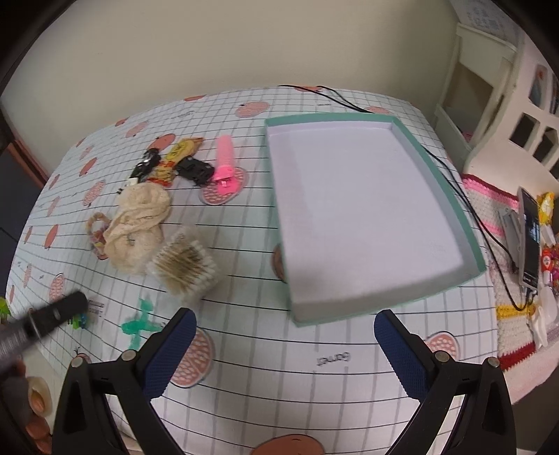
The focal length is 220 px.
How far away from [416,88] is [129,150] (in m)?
0.723

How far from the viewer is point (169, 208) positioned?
9.98 inches

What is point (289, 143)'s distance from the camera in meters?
0.298

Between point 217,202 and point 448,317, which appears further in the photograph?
point 217,202

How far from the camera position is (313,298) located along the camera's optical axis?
0.200 metres

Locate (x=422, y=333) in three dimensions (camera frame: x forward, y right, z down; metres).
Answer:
(0.175, 0.143, 0.088)

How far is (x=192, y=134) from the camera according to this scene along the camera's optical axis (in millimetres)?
344

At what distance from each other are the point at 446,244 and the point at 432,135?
0.262 meters

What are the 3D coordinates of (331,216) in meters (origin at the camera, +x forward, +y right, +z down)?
(0.237, 0.055, -0.034)

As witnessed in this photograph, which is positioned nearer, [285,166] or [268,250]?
[268,250]

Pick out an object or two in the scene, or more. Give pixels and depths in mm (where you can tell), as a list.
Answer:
- tablecloth [314,368]: 172 mm
- green-rimmed tray [451,196]: 214 mm
- cream wall [210,42]
- yellow wrapper [175,158]: 276 mm

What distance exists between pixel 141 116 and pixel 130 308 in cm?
56.0

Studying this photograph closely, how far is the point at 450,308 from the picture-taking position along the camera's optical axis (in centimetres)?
18.1

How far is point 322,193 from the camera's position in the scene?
252 mm

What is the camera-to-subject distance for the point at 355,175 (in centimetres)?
26.3

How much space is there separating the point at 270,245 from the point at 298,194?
73mm

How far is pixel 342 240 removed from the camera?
0.223 meters

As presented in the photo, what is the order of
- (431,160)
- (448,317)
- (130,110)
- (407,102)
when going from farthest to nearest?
(130,110) → (407,102) → (431,160) → (448,317)
